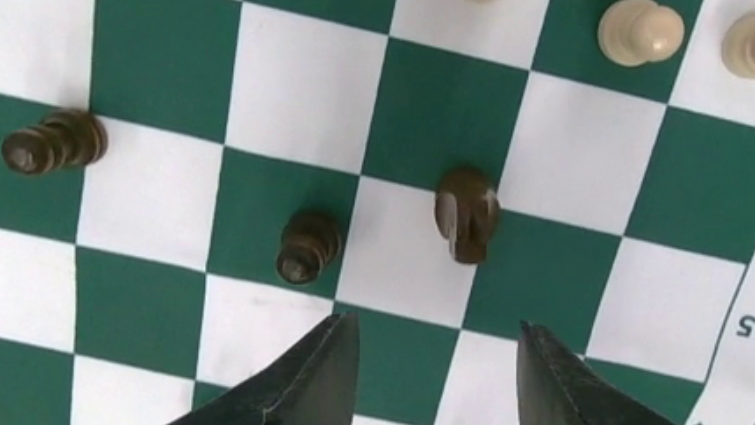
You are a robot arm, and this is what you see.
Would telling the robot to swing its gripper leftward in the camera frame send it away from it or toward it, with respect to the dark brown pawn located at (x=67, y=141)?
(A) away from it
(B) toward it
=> (B) toward it
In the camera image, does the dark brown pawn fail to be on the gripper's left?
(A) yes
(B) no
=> (B) no
